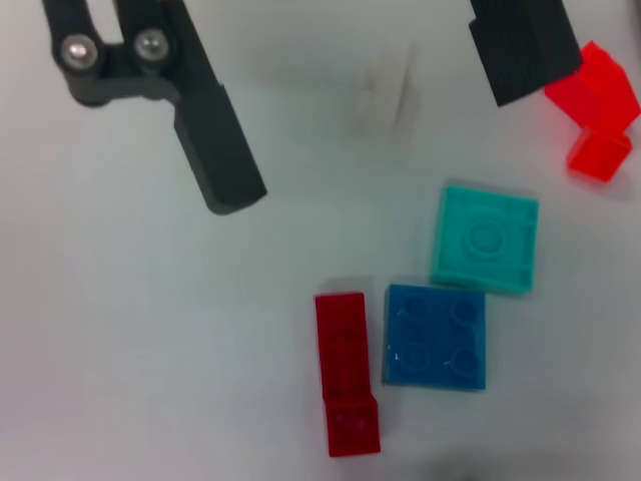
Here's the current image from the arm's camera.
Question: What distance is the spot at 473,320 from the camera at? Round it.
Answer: 20 cm

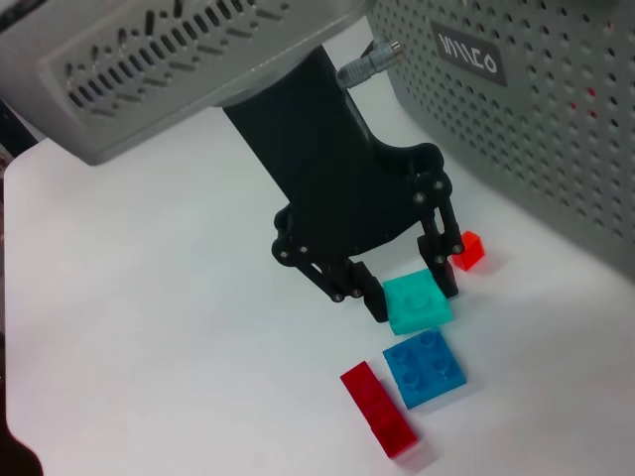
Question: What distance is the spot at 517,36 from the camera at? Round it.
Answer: 24 cm

